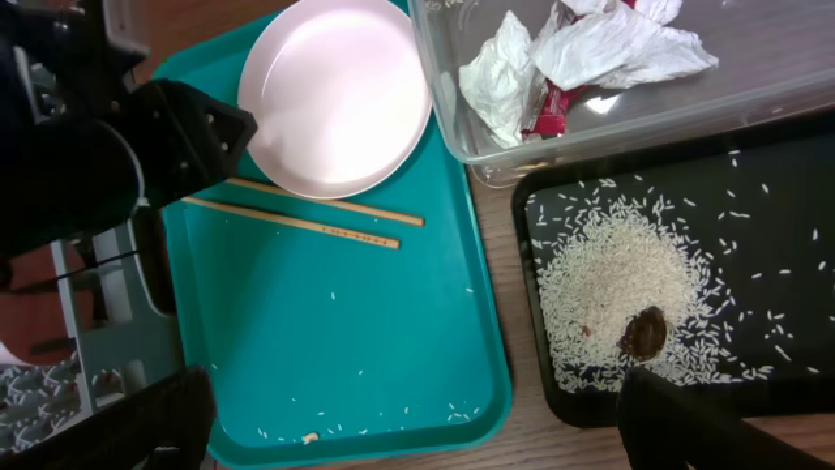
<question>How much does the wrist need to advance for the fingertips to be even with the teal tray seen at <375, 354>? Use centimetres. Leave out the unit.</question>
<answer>23</answer>
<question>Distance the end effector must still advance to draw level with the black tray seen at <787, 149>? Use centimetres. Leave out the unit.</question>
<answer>23</answer>
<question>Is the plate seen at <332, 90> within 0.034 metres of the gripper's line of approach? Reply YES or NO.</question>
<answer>NO.</answer>
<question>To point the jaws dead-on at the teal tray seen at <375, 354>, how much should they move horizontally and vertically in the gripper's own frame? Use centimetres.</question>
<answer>left by 4, down by 18</answer>
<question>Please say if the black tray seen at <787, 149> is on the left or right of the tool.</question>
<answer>right</answer>
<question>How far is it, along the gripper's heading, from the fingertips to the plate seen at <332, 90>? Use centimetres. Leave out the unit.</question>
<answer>34</answer>
